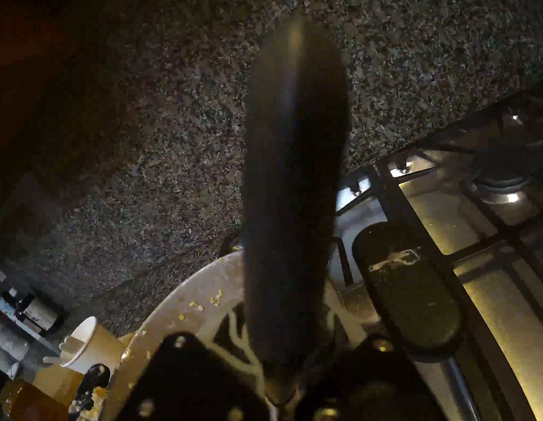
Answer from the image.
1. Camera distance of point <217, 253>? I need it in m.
0.558 m
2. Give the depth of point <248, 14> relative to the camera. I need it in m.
0.374 m
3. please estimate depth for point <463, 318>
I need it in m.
0.095 m
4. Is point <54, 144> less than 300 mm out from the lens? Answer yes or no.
no
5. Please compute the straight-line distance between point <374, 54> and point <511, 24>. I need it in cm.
26.4 cm
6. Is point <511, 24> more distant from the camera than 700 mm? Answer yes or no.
no
